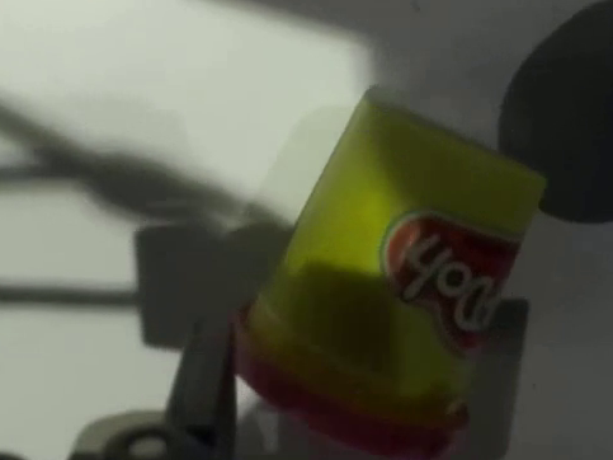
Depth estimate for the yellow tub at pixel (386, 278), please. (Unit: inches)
The camera is 6.3 inches from the yellow tub at pixel (386, 278).
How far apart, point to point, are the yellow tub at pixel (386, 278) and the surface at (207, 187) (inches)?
Roughly 2.1 inches in a straight line.
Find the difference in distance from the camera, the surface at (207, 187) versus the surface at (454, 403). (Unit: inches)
It's 1.0 inches farther away.
